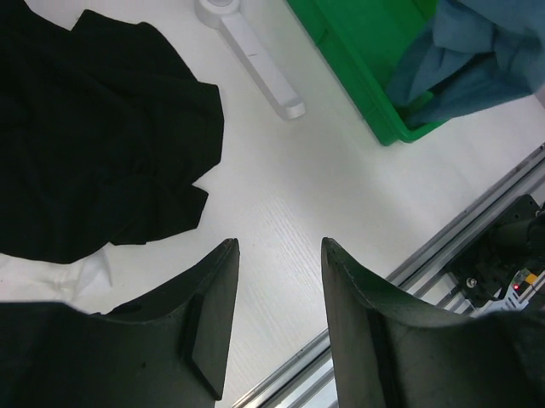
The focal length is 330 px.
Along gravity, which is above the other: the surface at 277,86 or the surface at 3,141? The surface at 3,141
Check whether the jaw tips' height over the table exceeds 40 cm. No
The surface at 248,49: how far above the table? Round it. 2 cm
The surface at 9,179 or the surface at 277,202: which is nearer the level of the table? The surface at 277,202
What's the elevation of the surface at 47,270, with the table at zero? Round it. 4 cm
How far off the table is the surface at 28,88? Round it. 3 cm
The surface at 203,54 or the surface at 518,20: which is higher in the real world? The surface at 518,20
